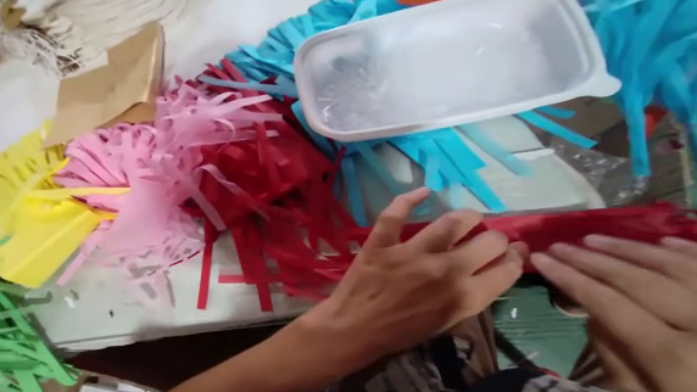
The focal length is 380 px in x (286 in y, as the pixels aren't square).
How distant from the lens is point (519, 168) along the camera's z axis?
0.36 m

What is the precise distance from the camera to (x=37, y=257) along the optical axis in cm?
31.9

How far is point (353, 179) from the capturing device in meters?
0.37

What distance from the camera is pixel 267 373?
0.25 meters

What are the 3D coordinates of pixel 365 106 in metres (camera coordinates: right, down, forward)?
(0.009, -0.098, 0.346)

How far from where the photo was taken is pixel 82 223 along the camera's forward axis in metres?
0.35

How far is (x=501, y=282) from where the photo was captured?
273 mm

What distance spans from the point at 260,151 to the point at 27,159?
330 mm

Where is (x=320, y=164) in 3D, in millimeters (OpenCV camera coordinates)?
(-28, -38, 359)

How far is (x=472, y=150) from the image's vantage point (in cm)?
37.2

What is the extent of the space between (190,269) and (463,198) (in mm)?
263

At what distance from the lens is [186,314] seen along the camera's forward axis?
336 mm

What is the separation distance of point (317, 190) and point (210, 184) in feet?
0.31

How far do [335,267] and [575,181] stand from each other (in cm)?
20.3

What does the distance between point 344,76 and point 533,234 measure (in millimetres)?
225

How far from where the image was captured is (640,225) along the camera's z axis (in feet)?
1.07

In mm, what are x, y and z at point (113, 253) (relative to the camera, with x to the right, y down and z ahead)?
(-238, 77, 340)
